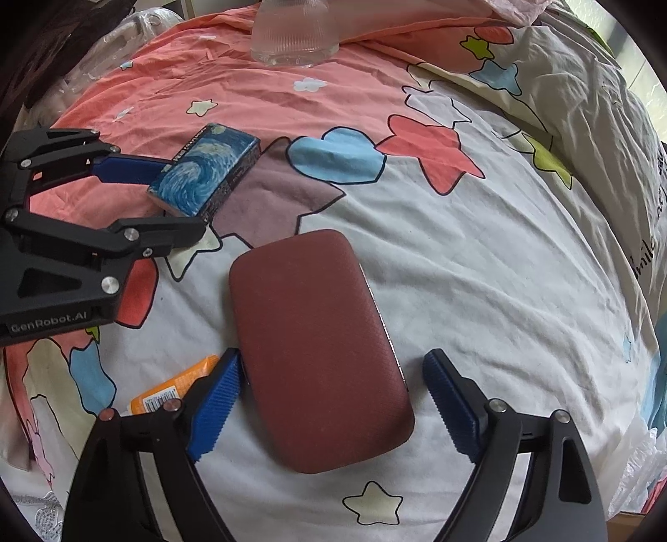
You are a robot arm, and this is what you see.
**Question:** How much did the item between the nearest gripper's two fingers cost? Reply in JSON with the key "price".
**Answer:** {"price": "can't tell from the photo"}

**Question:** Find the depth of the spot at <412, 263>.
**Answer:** 12.8 centimeters

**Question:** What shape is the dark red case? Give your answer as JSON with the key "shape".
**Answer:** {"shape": "rectangle with rounded corners"}

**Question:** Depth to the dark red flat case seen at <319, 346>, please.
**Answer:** 10.2 centimeters

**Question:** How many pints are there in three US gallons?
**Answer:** There are 24 pints in three US gallons.

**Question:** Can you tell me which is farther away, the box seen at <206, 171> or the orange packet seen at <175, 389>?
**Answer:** the box

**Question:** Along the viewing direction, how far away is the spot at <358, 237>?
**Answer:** 13.2 centimeters

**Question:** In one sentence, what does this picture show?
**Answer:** Two black grippers with blue finger pads are working over a colourful star-patterned cloth, one around a dark red case and the other at a small box with a swirling blue design, with an orange item lying nearby.

